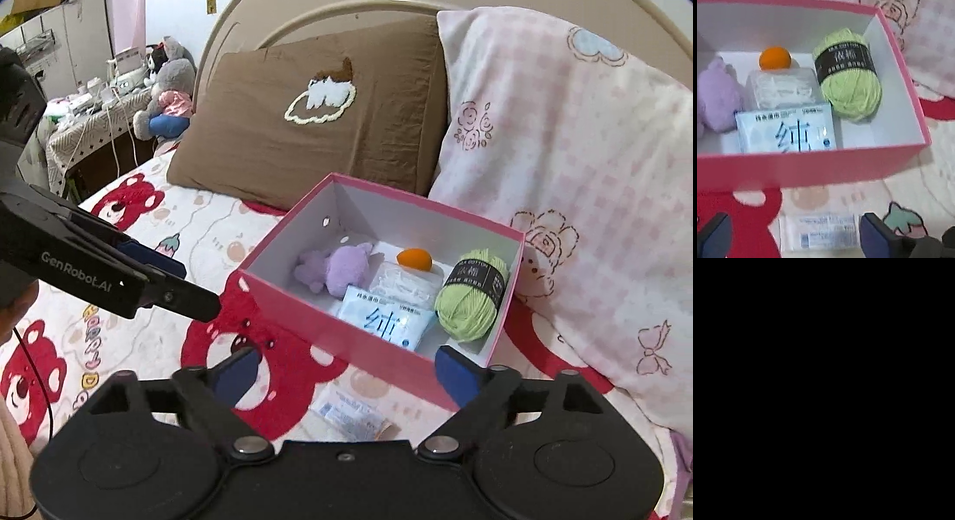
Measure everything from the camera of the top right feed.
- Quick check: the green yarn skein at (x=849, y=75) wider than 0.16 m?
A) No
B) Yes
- A)
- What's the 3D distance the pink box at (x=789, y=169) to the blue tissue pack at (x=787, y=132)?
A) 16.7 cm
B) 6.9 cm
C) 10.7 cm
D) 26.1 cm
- B)
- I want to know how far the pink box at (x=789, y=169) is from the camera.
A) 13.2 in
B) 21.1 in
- A)
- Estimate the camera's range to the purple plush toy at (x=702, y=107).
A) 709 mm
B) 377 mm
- B)
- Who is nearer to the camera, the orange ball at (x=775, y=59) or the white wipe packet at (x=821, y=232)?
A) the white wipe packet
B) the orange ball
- A)
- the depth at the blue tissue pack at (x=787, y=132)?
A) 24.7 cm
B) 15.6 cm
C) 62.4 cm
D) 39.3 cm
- D)
